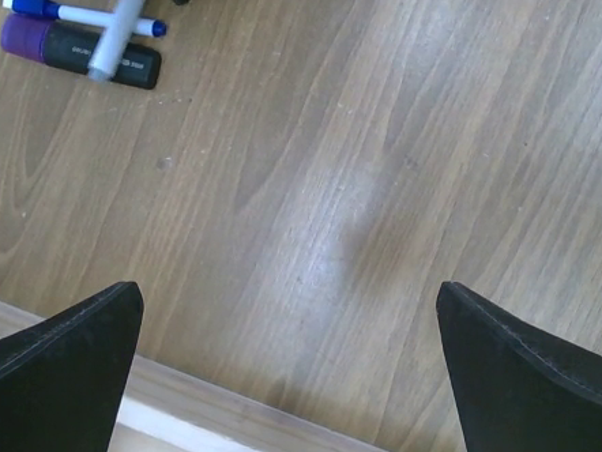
What distance separates the spot at pixel column 505, row 208 from the camera?

289 mm

From the viewpoint of this shot, is the spot at pixel column 580, row 313 under 470 mm away?

Yes

Estimate the true distance between the spot at pixel column 254, row 350 and the spot at pixel column 202, row 121.

144 mm

For this image, is the spot at pixel column 254, row 350 less than 100 mm away from the camera?

No

From this vantage point, how far off is the spot at pixel column 290, row 56?

314 mm

From where this photo was taken, how far away is the spot at pixel column 226, row 94?

324 mm

